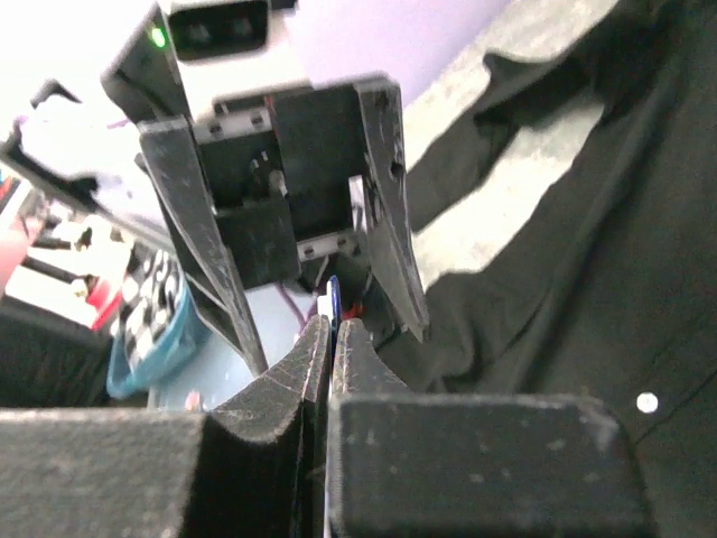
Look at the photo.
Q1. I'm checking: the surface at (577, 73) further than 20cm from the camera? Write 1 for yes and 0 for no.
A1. 1

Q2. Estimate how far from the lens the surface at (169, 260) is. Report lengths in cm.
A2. 89cm.

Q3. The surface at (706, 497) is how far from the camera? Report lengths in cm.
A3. 27cm.

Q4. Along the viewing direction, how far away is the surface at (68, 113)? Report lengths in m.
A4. 0.44m.

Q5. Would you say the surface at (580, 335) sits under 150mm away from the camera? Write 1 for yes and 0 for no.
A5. 0

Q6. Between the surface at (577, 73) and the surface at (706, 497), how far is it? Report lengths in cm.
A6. 36cm.

